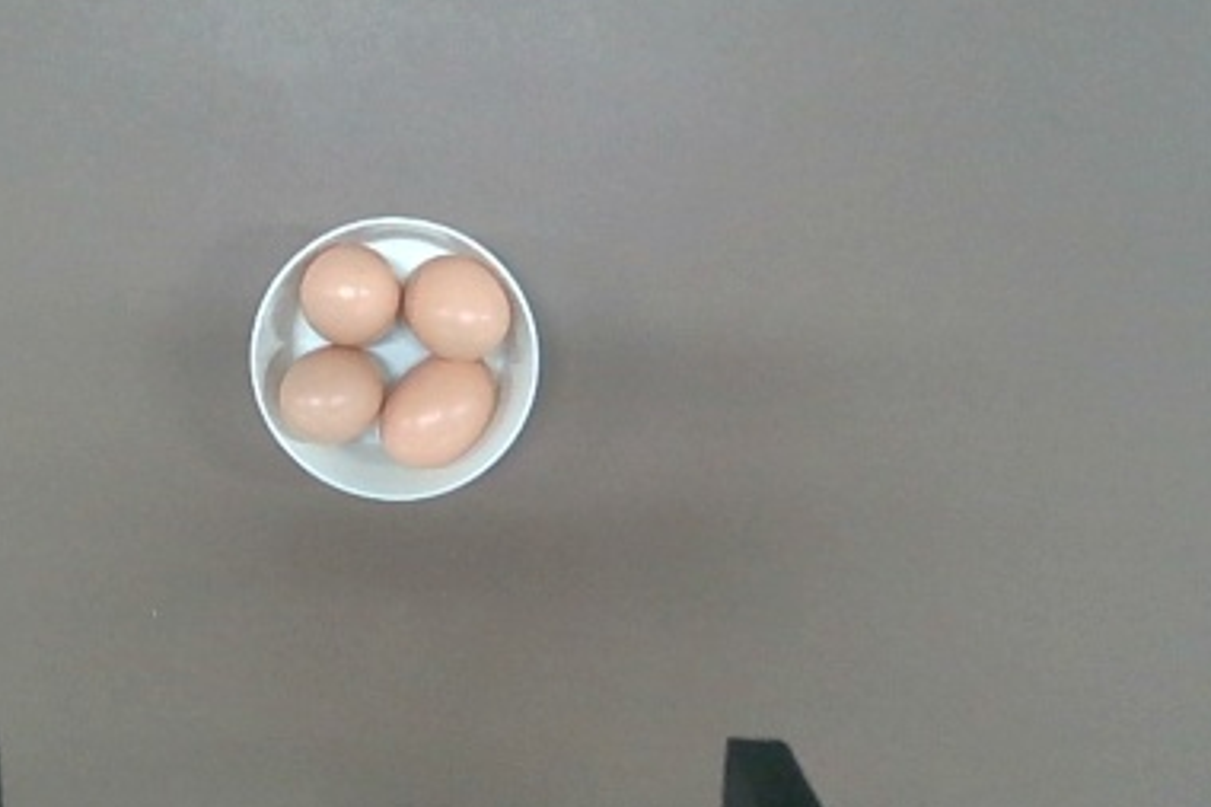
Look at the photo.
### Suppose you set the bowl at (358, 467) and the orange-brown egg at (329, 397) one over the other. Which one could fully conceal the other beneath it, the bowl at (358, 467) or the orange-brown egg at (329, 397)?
the bowl

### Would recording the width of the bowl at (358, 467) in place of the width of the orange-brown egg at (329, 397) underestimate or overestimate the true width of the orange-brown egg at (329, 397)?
overestimate

